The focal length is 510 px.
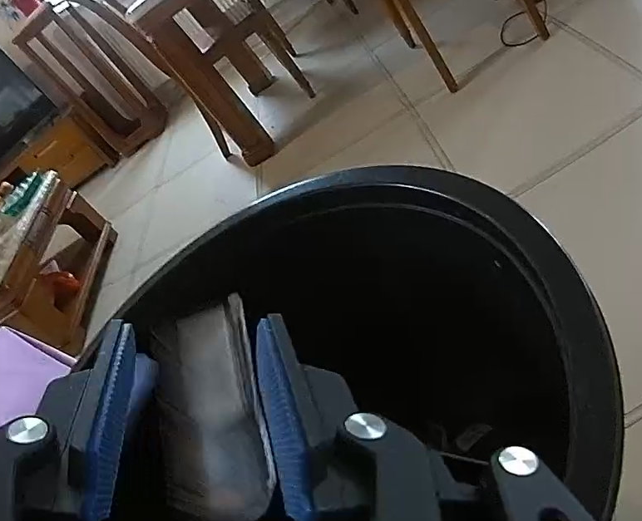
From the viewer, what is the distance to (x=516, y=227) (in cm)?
17.9

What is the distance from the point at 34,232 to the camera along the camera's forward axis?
1744 mm

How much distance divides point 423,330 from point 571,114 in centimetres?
117.2

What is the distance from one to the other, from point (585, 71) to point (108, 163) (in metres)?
2.758

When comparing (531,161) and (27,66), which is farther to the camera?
(27,66)

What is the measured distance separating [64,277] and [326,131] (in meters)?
1.178

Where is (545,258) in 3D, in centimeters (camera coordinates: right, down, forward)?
(7.9, 0.1, 16.7)

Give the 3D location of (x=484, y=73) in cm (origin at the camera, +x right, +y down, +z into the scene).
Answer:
(54.0, -56.0, 148.6)

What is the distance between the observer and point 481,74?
58.91 inches

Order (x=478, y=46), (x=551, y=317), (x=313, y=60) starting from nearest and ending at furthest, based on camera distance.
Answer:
(x=551, y=317) < (x=478, y=46) < (x=313, y=60)

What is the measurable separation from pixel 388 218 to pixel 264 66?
2452 mm

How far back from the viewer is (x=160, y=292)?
0.274 m

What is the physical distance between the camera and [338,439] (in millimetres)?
84

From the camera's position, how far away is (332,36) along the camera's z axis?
2.362m

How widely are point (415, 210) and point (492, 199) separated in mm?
38

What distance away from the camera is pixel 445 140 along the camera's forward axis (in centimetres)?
139.9

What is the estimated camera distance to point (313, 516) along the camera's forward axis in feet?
0.238

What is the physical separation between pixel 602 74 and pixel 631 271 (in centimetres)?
63.0

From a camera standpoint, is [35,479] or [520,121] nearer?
[35,479]

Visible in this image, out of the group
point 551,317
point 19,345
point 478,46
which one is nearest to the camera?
point 551,317

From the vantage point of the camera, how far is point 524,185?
1.141m

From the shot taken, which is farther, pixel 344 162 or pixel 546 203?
pixel 344 162

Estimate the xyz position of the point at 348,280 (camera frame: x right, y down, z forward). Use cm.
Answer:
(1.4, 1.0, 26.2)
